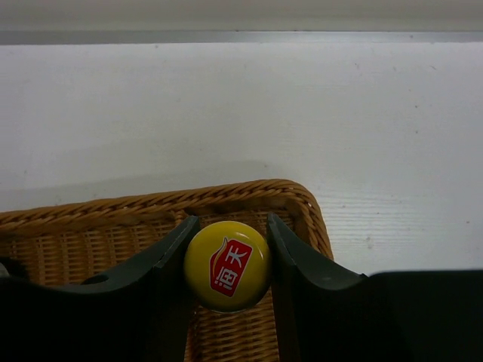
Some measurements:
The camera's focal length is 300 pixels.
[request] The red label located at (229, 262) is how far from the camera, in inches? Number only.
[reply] 4.2
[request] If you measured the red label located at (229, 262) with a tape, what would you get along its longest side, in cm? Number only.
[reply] 1.9
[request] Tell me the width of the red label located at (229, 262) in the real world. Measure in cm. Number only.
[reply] 1.2
